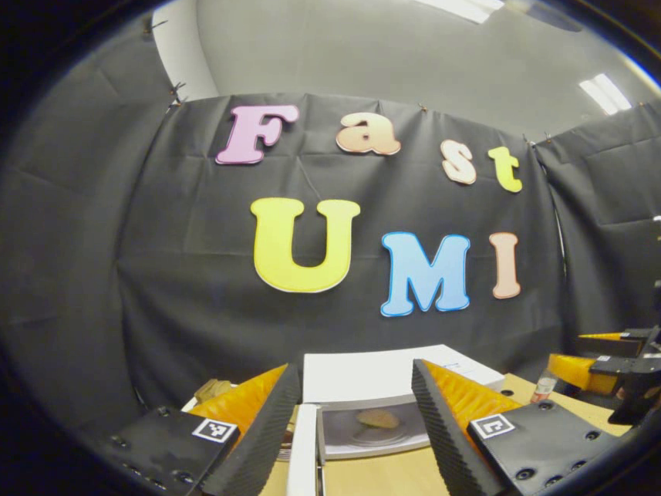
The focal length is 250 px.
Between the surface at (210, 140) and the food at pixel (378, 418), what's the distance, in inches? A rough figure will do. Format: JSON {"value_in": 47}
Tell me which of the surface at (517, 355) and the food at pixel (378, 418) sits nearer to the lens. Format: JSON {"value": "food at pixel (378, 418)"}
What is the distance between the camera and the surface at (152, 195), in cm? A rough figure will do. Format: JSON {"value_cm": 69}
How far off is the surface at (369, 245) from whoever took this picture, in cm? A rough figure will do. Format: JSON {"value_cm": 80}
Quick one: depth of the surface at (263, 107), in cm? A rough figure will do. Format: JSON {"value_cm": 87}
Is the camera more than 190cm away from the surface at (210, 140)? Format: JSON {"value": false}
